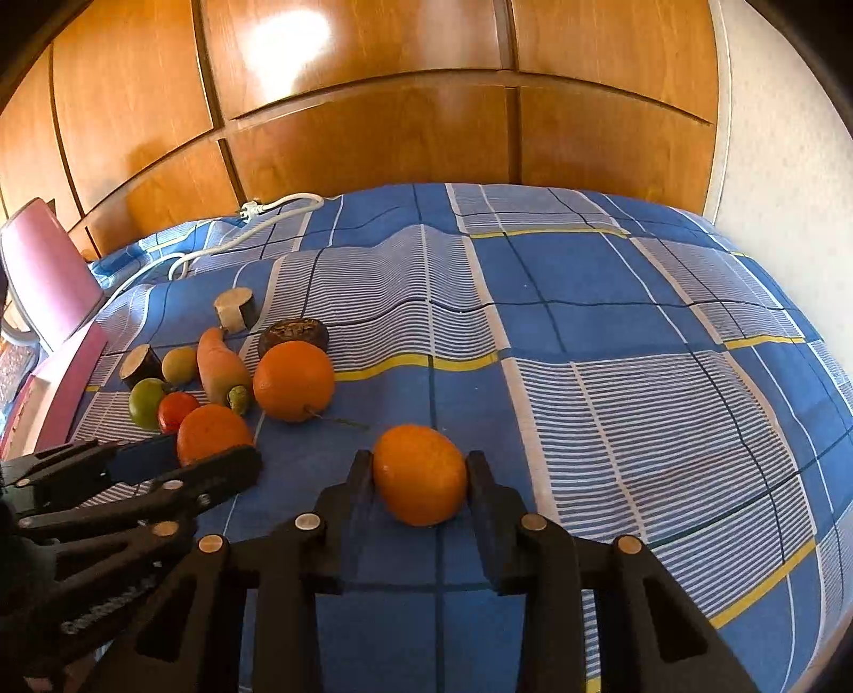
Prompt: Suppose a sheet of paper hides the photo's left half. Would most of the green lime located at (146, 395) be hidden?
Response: Yes

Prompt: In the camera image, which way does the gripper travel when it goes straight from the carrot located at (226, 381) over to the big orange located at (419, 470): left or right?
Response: Right

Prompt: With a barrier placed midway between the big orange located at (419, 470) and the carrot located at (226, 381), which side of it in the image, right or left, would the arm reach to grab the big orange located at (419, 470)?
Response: Right

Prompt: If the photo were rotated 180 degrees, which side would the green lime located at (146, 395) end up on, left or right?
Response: Right

